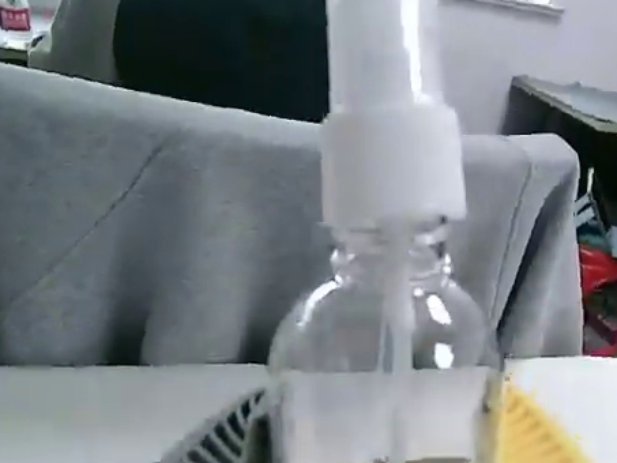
Camera-wise, pixel (538, 116) or pixel (27, 406), which is closer?
=> That would be pixel (27, 406).
What depth would a depth sensor at the camera report for pixel (417, 266)?
=> It's 96mm away.
Estimate the camera's range to pixel (550, 258).
=> The depth is 500mm.
I'd like the distance from the camera to pixel (552, 100).
=> I'd say 1953mm.
what is distance of pixel (102, 421) to the camera
=> I'd say 397mm.
Compute the depth of pixel (27, 240) in camera coordinates.
=> It's about 407mm away.
Estimate the true distance between pixel (417, 266) and pixel (102, 421).
=> I'd say 354mm.
